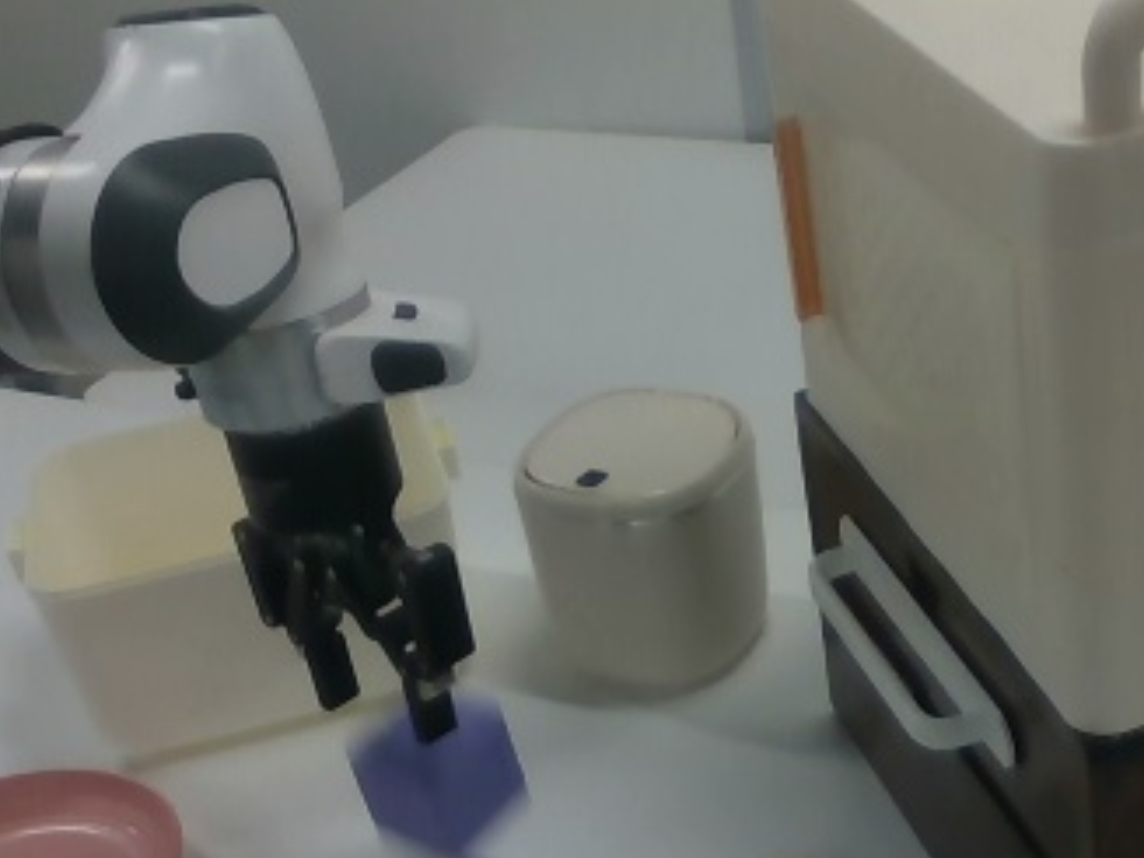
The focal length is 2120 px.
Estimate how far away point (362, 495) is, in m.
0.980
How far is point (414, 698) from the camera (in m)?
1.019
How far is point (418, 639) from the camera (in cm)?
98.8
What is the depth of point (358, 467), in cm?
97.5
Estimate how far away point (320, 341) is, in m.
0.936
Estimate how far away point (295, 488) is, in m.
0.968
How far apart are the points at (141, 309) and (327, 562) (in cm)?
19.9
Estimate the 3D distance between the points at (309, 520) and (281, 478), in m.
0.023
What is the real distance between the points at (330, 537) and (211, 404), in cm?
8.7
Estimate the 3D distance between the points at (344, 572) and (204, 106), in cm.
23.2
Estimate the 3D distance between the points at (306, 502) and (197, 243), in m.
0.163
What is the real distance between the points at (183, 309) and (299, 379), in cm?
10.4
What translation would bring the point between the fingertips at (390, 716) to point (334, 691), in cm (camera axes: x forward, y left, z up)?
1.8, 3.1, 1.2
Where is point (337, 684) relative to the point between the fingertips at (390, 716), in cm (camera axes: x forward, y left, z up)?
1.9, 3.0, 1.5
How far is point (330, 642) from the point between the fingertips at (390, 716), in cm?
5.0
